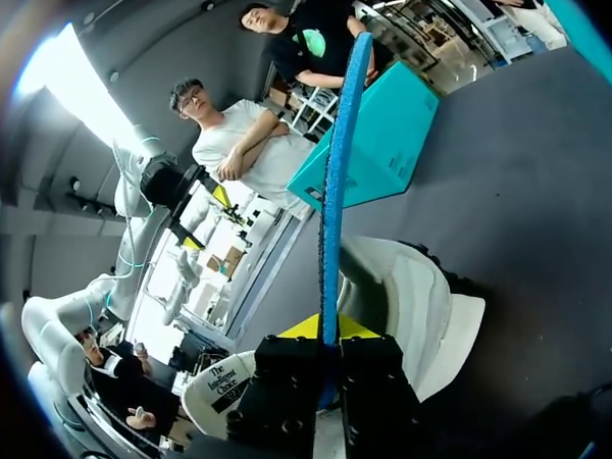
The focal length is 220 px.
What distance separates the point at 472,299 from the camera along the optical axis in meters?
0.117

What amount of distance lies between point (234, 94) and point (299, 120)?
1.821m

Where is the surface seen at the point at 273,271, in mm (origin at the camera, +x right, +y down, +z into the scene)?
(-125, 161, 807)

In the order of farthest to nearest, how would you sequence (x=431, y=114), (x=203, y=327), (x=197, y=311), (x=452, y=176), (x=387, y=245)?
(x=197, y=311)
(x=203, y=327)
(x=431, y=114)
(x=452, y=176)
(x=387, y=245)

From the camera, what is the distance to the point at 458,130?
261 mm

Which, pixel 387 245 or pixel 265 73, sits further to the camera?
pixel 265 73

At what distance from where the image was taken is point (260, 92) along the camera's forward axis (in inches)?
166.44

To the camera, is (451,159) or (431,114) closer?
(451,159)

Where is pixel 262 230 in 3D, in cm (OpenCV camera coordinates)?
(-39.5, 0.3, 192.5)

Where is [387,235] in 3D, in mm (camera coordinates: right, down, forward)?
(119, 8, 300)

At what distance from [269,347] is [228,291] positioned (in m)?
4.478

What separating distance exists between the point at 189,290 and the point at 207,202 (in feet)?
2.497

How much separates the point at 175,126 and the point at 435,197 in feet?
15.492

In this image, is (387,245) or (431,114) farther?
(431,114)

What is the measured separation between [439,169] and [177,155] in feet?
17.032

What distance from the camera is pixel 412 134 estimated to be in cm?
33.3

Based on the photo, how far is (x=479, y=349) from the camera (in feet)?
0.327

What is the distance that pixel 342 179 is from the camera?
7.7 cm

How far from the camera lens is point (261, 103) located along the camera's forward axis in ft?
15.210

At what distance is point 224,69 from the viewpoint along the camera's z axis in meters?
3.295

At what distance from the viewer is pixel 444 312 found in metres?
0.107

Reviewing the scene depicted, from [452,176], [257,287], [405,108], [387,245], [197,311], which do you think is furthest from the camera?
[197,311]

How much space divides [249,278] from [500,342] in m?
1.340
